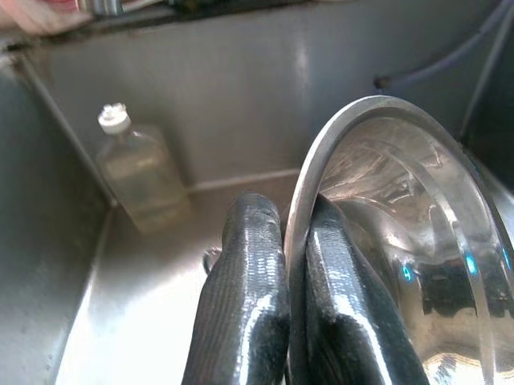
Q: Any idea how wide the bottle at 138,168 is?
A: About 72 millimeters
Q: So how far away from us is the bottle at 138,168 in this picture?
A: About 334 millimeters
